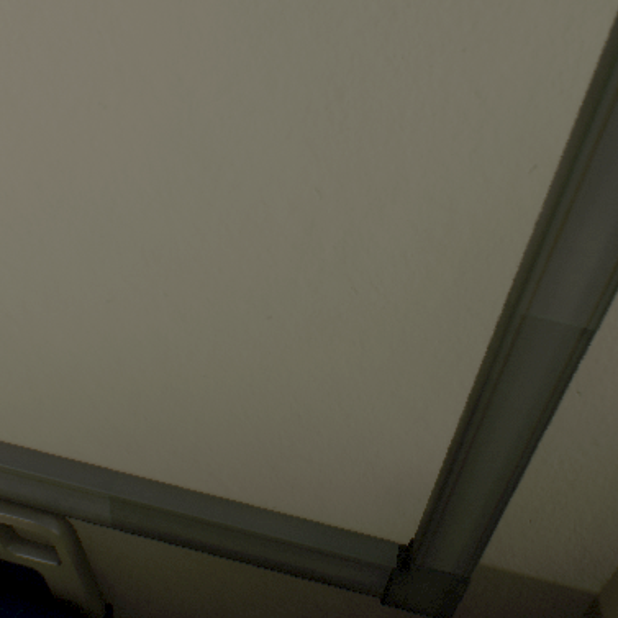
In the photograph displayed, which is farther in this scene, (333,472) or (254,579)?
(254,579)

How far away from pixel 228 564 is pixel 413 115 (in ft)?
2.93

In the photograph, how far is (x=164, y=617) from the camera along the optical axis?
1.19m

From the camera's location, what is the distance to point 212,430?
859 mm

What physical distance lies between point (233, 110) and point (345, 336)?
1.02ft

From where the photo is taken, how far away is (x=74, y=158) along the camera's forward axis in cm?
68

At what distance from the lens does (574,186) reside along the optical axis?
500mm

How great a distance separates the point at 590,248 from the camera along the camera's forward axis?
0.52 meters

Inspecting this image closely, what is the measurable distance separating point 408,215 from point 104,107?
37 centimetres

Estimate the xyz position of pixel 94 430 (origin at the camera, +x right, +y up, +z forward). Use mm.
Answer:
(-357, -205, 923)

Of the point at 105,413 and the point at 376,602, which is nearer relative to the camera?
the point at 105,413

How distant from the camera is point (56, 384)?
2.91 feet

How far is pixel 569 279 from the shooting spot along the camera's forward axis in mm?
546

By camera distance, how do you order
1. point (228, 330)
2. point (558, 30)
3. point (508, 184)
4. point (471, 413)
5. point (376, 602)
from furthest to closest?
point (376, 602)
point (228, 330)
point (471, 413)
point (508, 184)
point (558, 30)

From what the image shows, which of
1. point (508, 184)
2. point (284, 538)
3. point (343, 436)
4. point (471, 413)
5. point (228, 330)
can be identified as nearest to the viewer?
point (508, 184)

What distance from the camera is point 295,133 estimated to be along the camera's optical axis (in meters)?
0.59

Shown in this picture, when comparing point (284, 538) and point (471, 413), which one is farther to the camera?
point (284, 538)

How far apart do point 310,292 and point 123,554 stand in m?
0.76

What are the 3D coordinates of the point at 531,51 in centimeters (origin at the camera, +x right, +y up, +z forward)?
(22, 25, 50)

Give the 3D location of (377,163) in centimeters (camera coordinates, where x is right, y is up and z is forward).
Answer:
(8, 16, 59)

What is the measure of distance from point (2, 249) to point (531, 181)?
702mm

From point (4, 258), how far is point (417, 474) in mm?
679

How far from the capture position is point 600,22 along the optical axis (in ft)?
1.54
